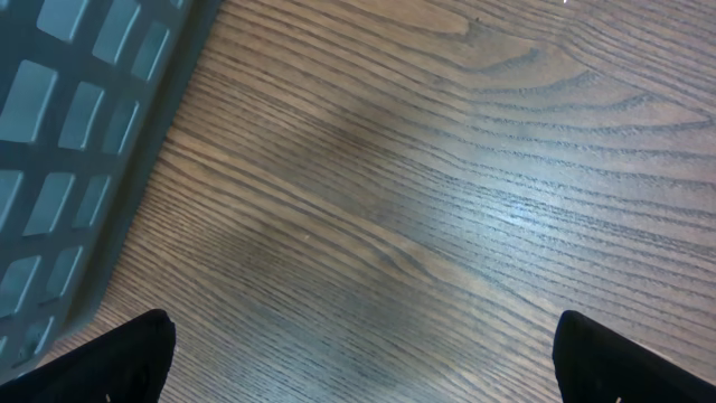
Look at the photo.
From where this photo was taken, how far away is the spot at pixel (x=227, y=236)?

around 210 millimeters

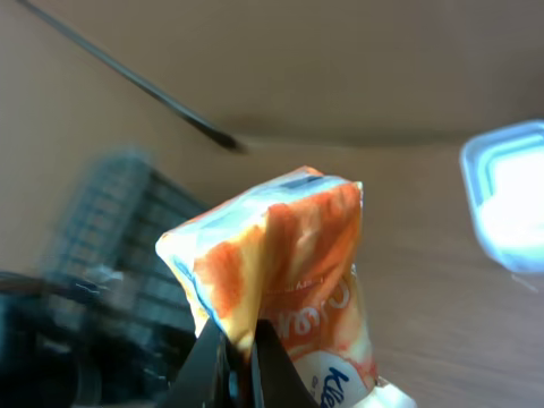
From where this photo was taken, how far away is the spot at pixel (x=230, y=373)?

around 80 millimeters

